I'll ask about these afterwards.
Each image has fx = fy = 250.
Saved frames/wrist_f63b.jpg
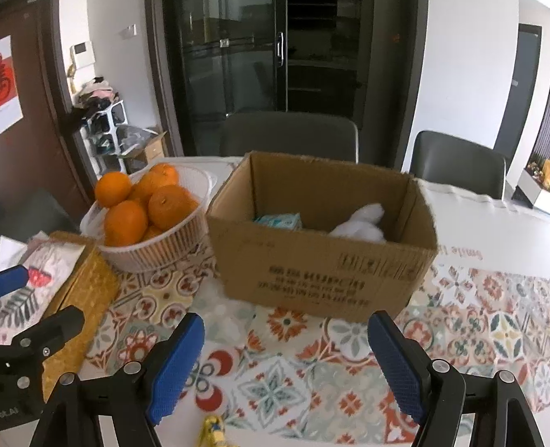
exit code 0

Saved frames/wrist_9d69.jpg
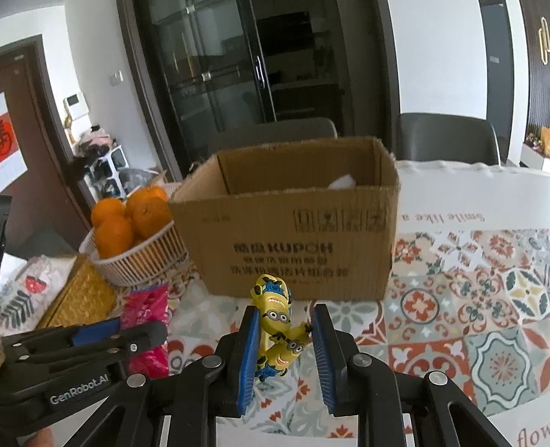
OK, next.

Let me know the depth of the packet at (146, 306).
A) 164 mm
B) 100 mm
A)
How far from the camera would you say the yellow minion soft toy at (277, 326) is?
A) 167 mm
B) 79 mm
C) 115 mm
C)
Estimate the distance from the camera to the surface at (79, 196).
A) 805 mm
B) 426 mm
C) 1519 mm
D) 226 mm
C)
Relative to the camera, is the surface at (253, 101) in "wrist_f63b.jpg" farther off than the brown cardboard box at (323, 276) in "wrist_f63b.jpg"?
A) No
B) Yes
B)
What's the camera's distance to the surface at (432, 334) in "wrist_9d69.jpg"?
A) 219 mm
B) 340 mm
A)
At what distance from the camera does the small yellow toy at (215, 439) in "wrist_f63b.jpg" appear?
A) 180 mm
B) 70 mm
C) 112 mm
A)
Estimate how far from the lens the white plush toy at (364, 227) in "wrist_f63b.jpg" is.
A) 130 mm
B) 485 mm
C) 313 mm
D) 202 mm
C)
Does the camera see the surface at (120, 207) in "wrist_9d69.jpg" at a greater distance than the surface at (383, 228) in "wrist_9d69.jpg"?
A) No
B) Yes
B)
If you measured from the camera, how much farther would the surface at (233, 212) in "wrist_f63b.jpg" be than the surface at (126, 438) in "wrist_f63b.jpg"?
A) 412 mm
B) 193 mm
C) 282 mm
C)
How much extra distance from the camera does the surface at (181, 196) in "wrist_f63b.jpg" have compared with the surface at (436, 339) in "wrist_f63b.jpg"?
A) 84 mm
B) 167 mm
A)
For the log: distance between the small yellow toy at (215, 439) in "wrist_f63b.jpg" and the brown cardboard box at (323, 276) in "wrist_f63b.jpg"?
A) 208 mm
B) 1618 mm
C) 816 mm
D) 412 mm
A)
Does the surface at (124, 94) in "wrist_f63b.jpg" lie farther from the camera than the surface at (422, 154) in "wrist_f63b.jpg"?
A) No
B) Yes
B)
